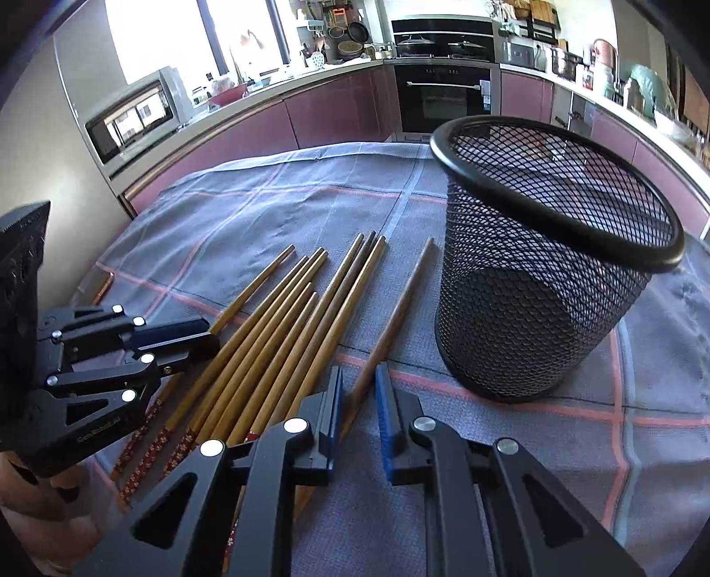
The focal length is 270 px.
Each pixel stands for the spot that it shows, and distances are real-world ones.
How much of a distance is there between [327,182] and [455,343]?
0.207 metres

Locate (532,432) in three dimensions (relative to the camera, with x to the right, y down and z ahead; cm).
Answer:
(8.0, 5.7, 9.6)

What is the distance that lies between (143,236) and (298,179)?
238 millimetres

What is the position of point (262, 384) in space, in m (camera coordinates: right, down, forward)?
(-0.049, 0.040, 0.133)

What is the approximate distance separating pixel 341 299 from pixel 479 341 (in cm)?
8.7

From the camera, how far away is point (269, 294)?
0.172 metres

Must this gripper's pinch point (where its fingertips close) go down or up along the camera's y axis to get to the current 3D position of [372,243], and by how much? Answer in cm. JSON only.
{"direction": "up", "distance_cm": 8.1}

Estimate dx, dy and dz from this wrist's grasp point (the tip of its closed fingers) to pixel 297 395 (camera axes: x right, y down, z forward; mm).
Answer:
(-30, 6, -3)

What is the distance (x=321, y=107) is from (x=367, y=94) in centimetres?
75.0

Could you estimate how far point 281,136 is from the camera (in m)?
0.891

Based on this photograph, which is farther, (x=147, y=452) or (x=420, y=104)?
(x=420, y=104)

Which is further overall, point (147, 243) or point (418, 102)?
point (418, 102)

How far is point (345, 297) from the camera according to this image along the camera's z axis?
0.532 ft

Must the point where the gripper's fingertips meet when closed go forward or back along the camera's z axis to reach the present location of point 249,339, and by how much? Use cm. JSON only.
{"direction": "forward", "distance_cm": 2.2}

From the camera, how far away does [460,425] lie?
0.108 meters

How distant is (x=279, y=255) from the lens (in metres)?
0.194

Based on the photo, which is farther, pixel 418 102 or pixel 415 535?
pixel 418 102

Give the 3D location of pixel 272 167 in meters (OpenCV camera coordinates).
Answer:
(-0.107, -0.179, 0.307)

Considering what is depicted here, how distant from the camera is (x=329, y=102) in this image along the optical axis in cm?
112.3

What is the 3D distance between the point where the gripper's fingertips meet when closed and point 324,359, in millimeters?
22

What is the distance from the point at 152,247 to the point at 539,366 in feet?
1.226

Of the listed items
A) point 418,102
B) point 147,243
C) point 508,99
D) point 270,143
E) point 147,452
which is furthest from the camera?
point 418,102

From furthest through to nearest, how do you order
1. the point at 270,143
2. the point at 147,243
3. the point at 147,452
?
the point at 270,143 > the point at 147,243 > the point at 147,452

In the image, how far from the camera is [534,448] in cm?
9.1

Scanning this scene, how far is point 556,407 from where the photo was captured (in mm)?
99

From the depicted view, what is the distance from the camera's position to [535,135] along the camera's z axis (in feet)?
0.263

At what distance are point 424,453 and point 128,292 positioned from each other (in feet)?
1.029
